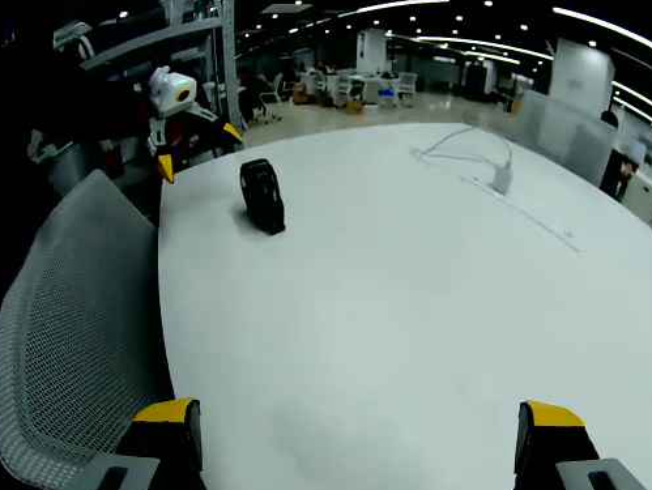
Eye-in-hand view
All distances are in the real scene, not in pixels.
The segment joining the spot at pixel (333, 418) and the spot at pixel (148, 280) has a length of 0.31 metres.
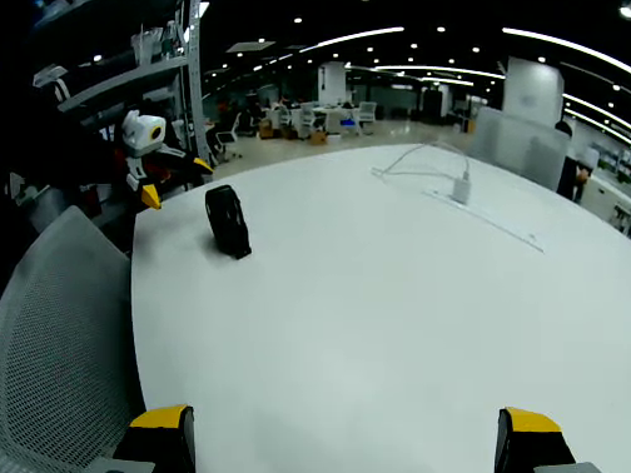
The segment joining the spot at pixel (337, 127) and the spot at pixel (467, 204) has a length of 4.23 metres.
